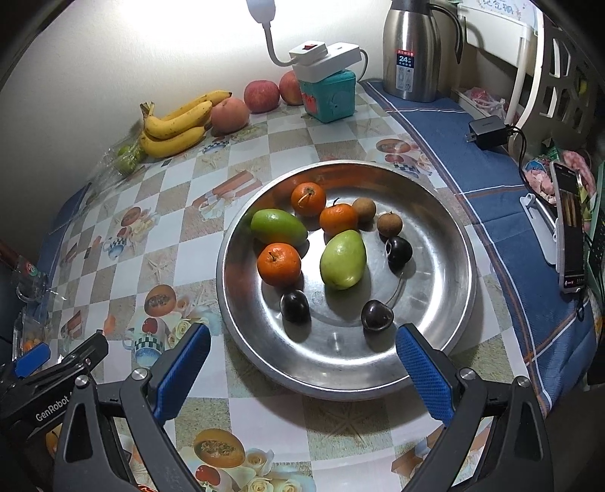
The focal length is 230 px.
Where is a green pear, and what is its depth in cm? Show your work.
Pixel: (343, 258)
Endpoints: (343, 232), (343, 289)
Apparent size = 289 - 232 = 57 px
True size: about 5.0 cm
Depth = focal length * true size / apparent size = 230 * 5.0 / 57 = 20.2 cm
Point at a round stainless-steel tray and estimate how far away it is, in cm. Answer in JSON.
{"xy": [326, 357], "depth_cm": 18.2}
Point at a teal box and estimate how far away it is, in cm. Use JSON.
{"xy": [328, 100], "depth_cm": 30.2}
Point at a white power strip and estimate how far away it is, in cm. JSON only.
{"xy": [314, 64], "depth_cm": 24.1}
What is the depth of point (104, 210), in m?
0.358
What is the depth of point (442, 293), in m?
0.183
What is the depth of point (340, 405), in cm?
16.0
